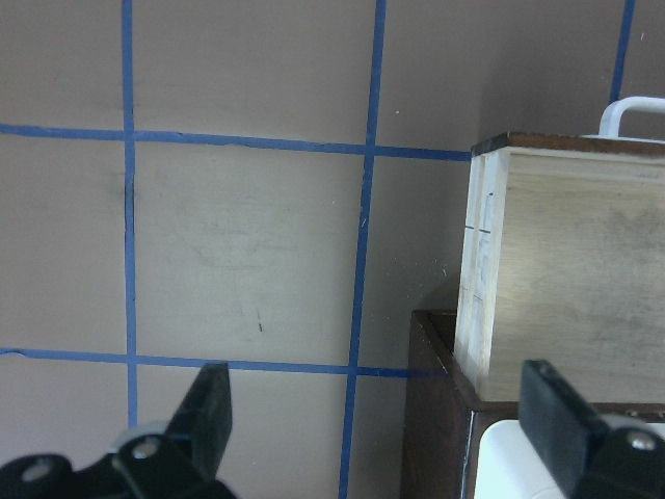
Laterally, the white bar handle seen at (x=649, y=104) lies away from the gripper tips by 199 mm right.
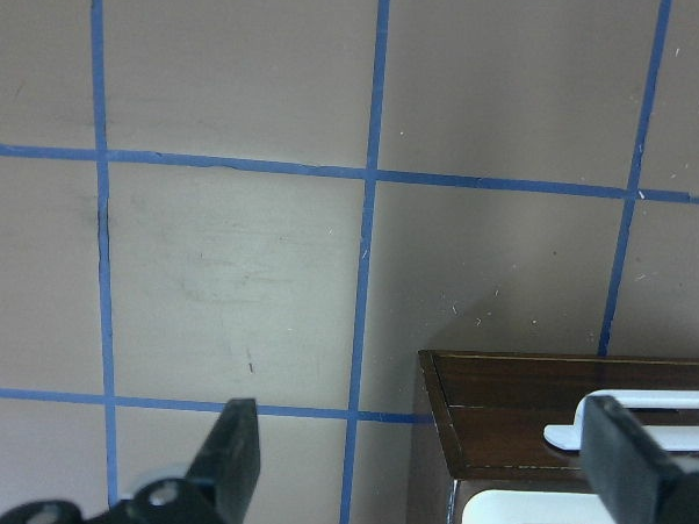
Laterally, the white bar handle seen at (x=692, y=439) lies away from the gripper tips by 205 mm right.
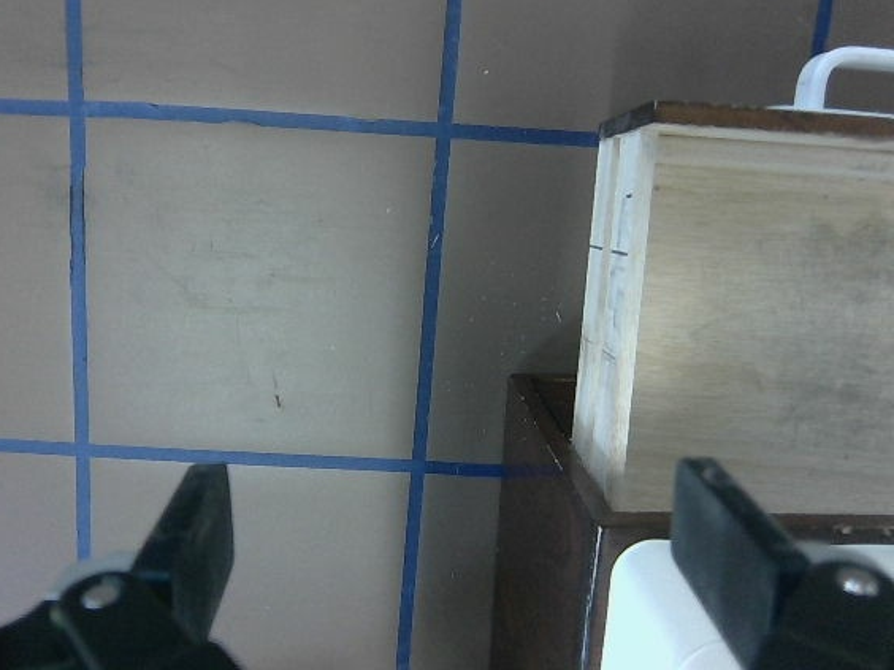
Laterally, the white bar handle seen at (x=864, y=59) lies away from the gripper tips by 197 mm right.
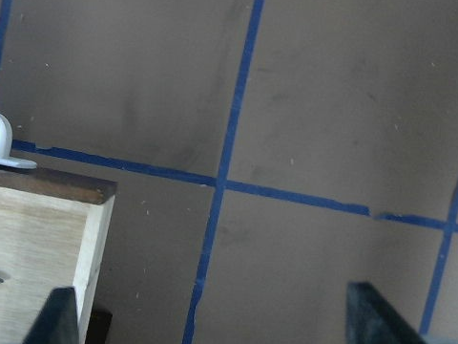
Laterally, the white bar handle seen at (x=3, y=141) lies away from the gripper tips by 127 mm left.
